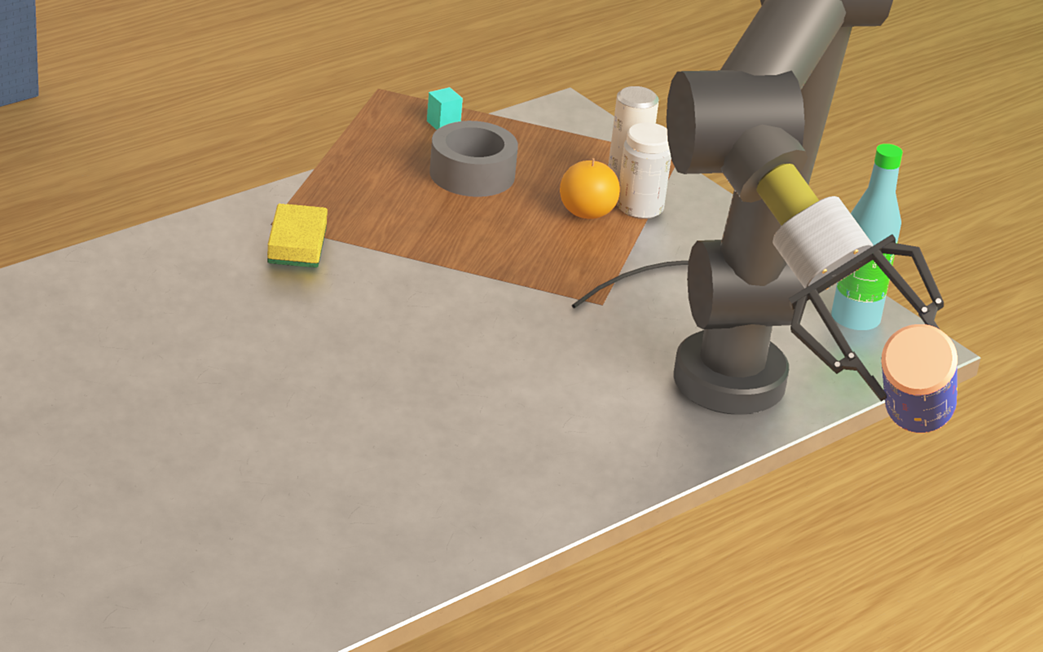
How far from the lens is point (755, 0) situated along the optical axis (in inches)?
211.30

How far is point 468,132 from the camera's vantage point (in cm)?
299.3

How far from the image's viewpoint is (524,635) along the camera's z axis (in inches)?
137.66

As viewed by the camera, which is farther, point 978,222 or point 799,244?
point 978,222

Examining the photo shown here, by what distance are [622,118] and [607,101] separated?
1.999m

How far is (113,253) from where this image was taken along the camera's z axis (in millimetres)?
2762

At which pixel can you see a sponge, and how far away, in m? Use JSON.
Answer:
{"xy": [297, 235], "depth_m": 2.775}

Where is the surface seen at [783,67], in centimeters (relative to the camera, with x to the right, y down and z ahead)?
(24.9, -24.6, 220.0)

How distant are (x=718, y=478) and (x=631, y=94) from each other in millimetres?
621

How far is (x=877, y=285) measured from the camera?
2731mm

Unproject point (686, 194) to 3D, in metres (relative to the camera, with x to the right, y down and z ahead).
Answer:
(0.213, -0.170, 2.992)

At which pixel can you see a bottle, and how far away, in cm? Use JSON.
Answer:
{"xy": [877, 223], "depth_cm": 268.4}

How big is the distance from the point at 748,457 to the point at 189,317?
66.3 centimetres

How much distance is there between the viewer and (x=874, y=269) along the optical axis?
271.6 centimetres

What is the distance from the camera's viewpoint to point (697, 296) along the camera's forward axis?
257.5 centimetres

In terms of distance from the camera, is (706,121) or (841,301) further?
(841,301)

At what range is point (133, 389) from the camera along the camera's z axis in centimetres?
254.3

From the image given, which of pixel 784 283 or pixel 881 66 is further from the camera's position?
pixel 881 66

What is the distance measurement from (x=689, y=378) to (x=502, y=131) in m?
0.540
